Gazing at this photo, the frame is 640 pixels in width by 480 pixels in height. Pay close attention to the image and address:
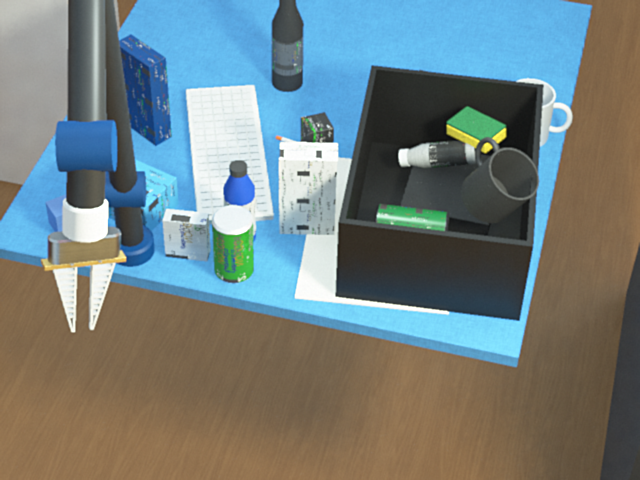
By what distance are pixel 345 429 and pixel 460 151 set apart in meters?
0.94

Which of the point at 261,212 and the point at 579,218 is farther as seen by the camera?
the point at 579,218

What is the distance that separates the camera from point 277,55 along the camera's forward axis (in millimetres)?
2536

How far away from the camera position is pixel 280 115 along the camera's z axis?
100.05 inches

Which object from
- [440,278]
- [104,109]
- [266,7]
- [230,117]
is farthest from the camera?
[266,7]

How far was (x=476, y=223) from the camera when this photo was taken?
2292 mm

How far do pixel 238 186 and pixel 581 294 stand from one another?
4.610 feet

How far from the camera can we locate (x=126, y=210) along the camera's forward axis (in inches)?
85.91

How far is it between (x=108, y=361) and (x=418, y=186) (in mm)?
1123

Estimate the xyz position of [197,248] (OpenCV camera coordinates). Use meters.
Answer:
(-0.203, 0.014, 2.249)

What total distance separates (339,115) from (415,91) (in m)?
0.21

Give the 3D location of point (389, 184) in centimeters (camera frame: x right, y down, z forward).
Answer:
(12.3, -9.8, 240.4)

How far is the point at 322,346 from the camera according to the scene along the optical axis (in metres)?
3.22

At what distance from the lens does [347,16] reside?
9.079ft

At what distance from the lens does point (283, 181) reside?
2.23 m

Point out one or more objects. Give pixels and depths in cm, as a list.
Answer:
- sponge [475, 128]: 231.6 cm
- bottle [438, 155]: 234.5 cm

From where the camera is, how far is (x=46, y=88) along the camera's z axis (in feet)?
10.91

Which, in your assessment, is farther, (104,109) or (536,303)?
(536,303)
